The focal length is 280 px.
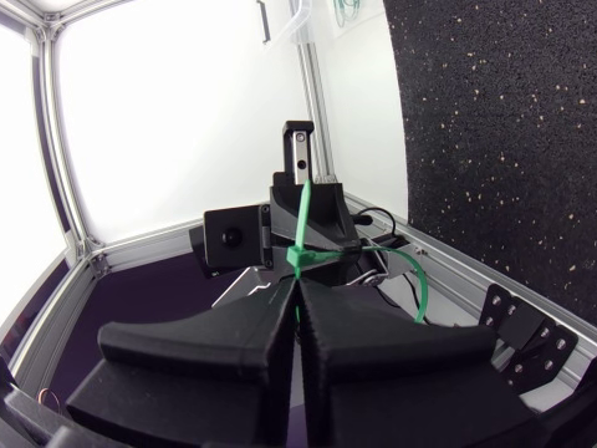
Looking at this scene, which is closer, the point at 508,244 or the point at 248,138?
the point at 508,244

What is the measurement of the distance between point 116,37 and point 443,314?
3.390 ft

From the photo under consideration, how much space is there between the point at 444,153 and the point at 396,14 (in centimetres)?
24.4

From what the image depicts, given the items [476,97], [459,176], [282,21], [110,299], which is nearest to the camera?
[476,97]

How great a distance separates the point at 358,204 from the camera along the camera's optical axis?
67.9 cm

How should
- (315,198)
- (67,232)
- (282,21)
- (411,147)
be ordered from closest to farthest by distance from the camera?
(315,198)
(411,147)
(67,232)
(282,21)

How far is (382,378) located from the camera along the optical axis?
3.9 centimetres

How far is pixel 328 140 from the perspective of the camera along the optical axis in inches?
30.68

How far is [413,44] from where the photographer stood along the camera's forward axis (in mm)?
346

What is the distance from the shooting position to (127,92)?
1.948 ft

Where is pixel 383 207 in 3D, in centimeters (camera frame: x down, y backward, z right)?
(-3.7, -61.3, 19.1)

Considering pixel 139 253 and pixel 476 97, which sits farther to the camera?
pixel 139 253

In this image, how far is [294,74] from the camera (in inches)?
28.42

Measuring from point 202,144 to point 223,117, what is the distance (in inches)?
3.67

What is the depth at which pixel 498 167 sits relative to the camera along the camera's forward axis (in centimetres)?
28.8

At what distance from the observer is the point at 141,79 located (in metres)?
0.59

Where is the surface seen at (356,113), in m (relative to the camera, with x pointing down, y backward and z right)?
(-0.251, -0.603, 0.132)

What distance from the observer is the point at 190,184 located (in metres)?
0.73

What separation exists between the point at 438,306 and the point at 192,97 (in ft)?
2.51

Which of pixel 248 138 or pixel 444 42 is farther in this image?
pixel 248 138

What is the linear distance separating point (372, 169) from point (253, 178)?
0.34m

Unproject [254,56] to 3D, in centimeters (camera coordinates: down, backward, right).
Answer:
(-45.7, -67.1, -12.2)

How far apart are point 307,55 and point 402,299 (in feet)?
2.24
